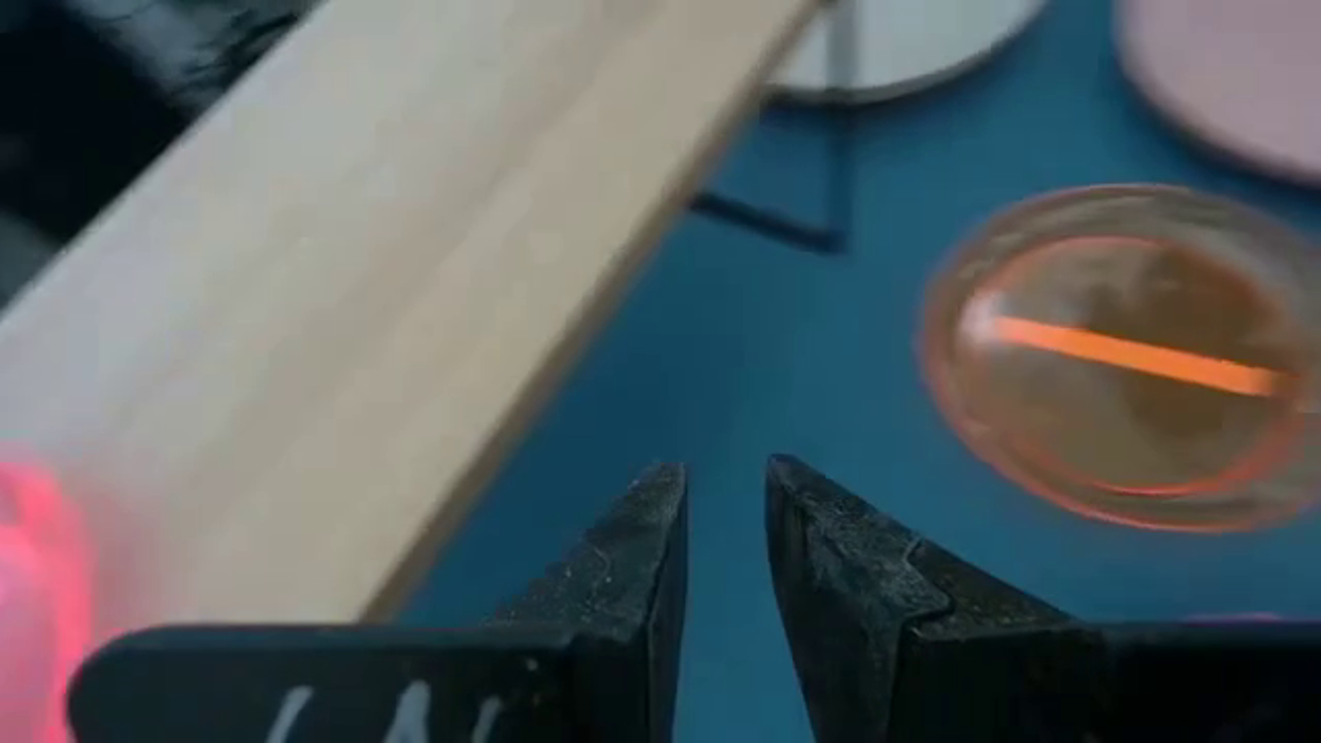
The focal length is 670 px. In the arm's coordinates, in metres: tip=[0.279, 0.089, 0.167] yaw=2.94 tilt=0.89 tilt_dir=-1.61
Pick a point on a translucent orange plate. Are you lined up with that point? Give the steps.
Translucent orange plate: at (1121, 343)
Going straight down, the gripper lands at: (782, 649)
Gap right in the image ≈ 0.152 m
Gap up in the image ≈ 0.114 m
Image right, in the arm's axes = (cos(yaw), sin(yaw)) = (cos(2.94), sin(2.94)) = (-0.980, 0.200)
Image up, in the arm's axes = (-sin(yaw), cos(yaw)) = (-0.200, -0.980)
Move = gap right × image right + gap up × image up = 0.152 × (-0.980, 0.200) + 0.114 × (-0.200, -0.980) = (-0.172, -0.081) m
Target = tip + move = (0.279, 0.089) + (-0.172, -0.081) = (0.107, 0.008) m
Distance to move = √((-0.172)² + (-0.081)²) = 0.190 m
Lined up (within 0.02 m)? 0.190 ≥ 0.02, so no
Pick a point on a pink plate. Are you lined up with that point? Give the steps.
Pink plate: at (1222, 54)
Going straight down, the gripper lands at: (782, 649)
Gap right in the image ≈ 0.241 m
Gap up in the image ≈ 0.264 m
Image right, in the arm's axes = (cos(yaw), sin(yaw)) = (cos(2.94), sin(2.94)) = (-0.980, 0.200)
Image up, in the arm's axes = (-sin(yaw), cos(yaw)) = (-0.200, -0.980)
Move = gap right × image right + gap up × image up = 0.241 × (-0.980, 0.200) + 0.264 × (-0.200, -0.980) = (-0.289, -0.211) m
Target = tip + move = (0.279, 0.089) + (-0.289, -0.211) = (-0.010, -0.122) m
Distance to move = √((-0.289)² + (-0.211)²) = 0.358 m
Lined up (within 0.02 m)? 0.358 ≥ 0.02, so no
